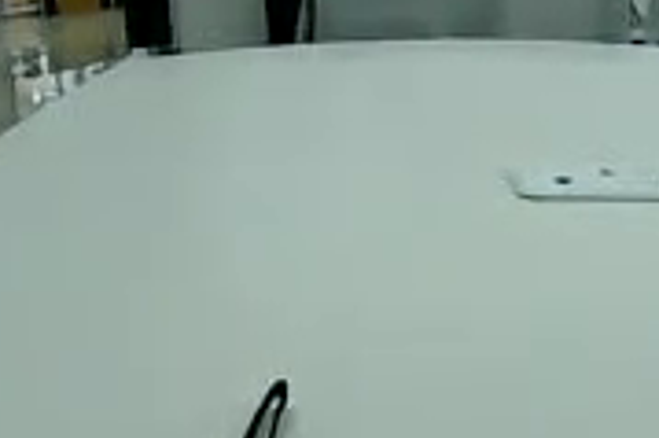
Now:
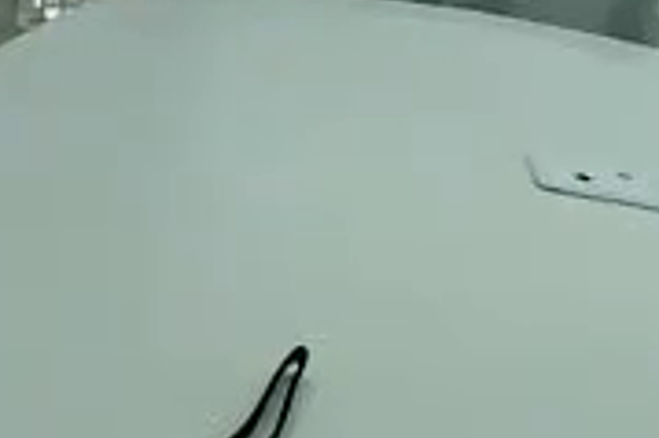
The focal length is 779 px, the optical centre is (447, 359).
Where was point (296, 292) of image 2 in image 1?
[282, 331]
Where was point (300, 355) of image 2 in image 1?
[280, 388]
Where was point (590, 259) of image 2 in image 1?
[576, 256]
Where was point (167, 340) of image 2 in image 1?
[160, 393]
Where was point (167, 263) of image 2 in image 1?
[157, 322]
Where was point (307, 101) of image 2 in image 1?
[287, 150]
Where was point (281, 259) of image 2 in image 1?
[267, 302]
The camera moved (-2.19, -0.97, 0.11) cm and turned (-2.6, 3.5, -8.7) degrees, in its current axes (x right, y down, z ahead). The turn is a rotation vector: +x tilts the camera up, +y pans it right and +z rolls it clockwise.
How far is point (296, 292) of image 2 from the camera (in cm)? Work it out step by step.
Match in image 1: (282, 331)
Lens distortion: small
With the camera's turn undone = (282, 331) rotated by (2.6, -3.5, 8.7) degrees = (240, 266)
Shift in x = 240 - 296 = -56 px
Pixels from centre = 240 - 447 = -207 px
Depth = (focal length * move right - pixels from centre * move ahead) / shift = (779 * (-2.19) - (-207) * 0.11) / (-56) = (-1706.01 - (-22.77)) / (-56) = -1683.24 / (-56) = 30.1 cm
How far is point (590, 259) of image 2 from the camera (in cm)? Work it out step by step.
Match in image 1: (576, 256)
Lens distortion: small
With the camera's turn undone = (576, 256) rotated by (2.6, -3.5, 8.7) degrees = (545, 238)
Shift in x = 545 - 590 = -45 px
Pixels from centre = 545 - 447 = 98 px
Depth = (focal length * move right - pixels from centre * move ahead) / shift = (779 * (-2.19) - 98 * 0.11) / (-45) = (-1706.01 - 10.78) / (-45) = -1716.79 / (-45) = 38.2 cm
